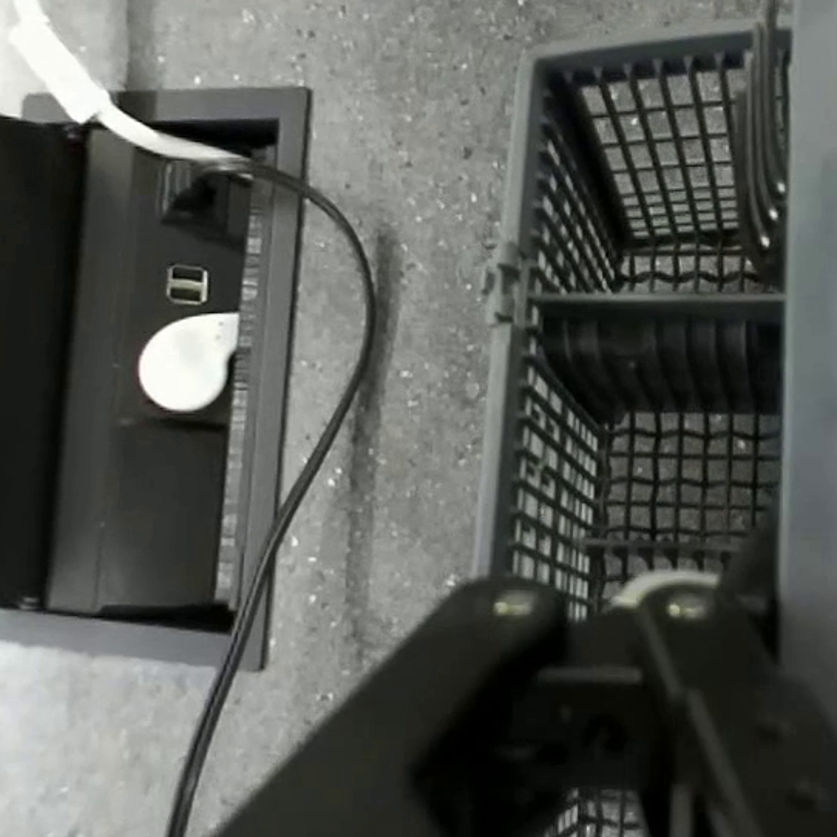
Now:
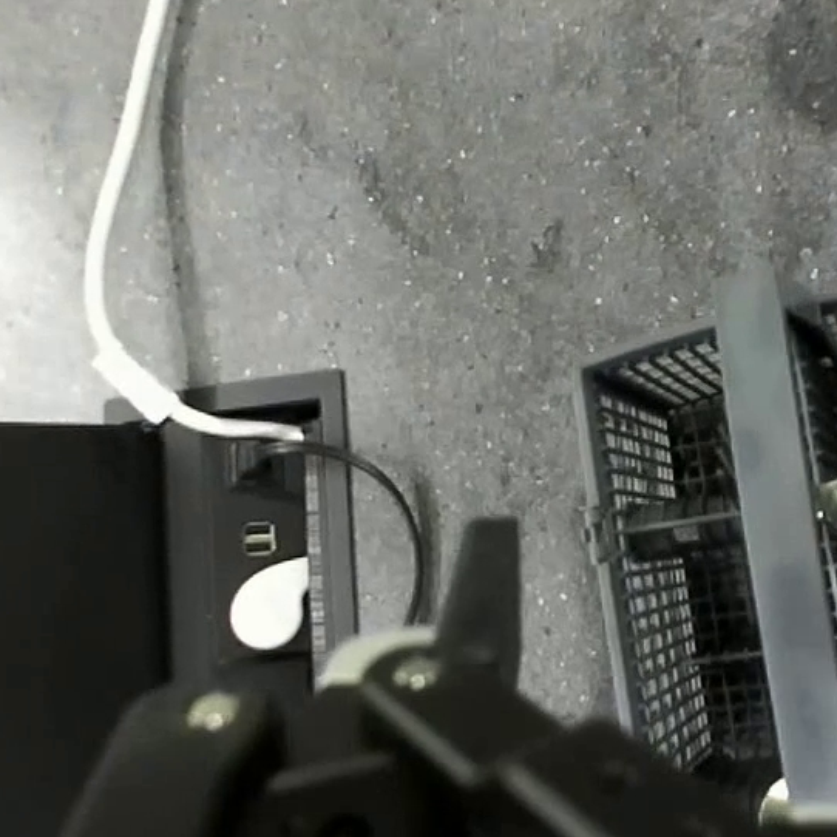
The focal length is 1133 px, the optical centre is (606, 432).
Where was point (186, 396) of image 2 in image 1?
[120, 99]
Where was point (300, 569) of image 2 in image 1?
[230, 324]
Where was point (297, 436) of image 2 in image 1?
[246, 161]
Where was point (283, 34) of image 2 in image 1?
out of view
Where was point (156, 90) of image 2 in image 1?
out of view
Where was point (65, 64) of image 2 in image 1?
out of view
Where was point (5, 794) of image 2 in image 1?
out of view
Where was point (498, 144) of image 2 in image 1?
out of view
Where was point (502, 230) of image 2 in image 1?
out of view
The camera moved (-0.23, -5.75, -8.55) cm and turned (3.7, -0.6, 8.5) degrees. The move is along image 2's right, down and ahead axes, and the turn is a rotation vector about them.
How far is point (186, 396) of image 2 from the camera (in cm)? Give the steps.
In image 1: (120, 99)
Lens distortion: small
Without the rotation = (120, 99) rotated by (-3.7, 0.6, -8.5) degrees = (103, 251)
Shift in y = 251 - 396 = -145 px
Pixels from centre = 251 - 432 = -181 px
Depth = (focal length · move down - pixels from centre · move ahead) / shift = (1133 · (-5.75) - (-181) · (-8.55)) / (-145) = (-6514.75 - 1547.55) / (-145) = -8062.3 / (-145) = 55.6 cm
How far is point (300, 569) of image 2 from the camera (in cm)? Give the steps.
In image 1: (230, 324)
Lens distortion: small
Without the rotation = (230, 324) rotated by (-3.7, 0.6, -8.5) degrees = (238, 453)
Shift in y = 453 - 569 = -116 px
Pixels from centre = 453 - 432 = 21 px
Depth = (focal length · move down - pixels from centre · move ahead) / shift = (1133 · (-5.75) - 21 · (-8.55)) / (-116) = (-6514.75 - (-179.55)) / (-116) = -6335.2 / (-116) = 54.6 cm
